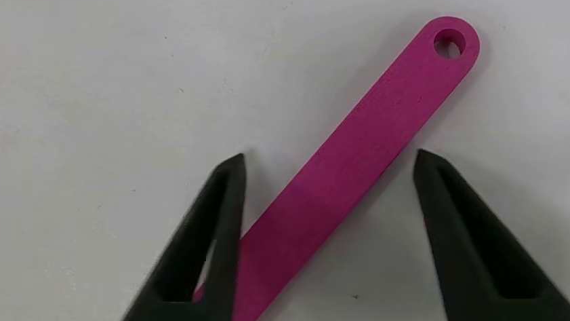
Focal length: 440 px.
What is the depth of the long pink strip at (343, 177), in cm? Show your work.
True size ≈ 1.8 cm
Edges: (315, 153), (363, 195)
Size in the image = √((363 - 315)² + (195 - 153)²) = 64 px
Depth = focal length · true size / size in the image = 440 · 1.8 / 64 = 12.4 cm
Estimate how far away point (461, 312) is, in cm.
10.0
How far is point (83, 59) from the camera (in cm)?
14.1
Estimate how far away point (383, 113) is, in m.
0.12
